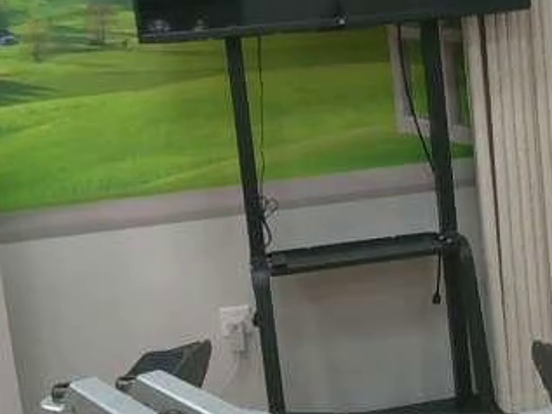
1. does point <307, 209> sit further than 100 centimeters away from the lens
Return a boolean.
true
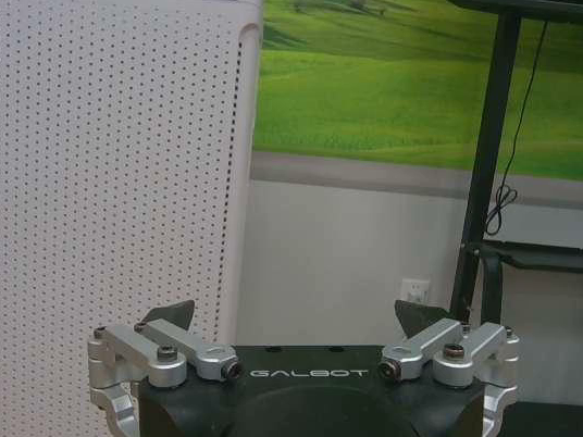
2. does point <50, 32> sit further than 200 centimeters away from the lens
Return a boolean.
false
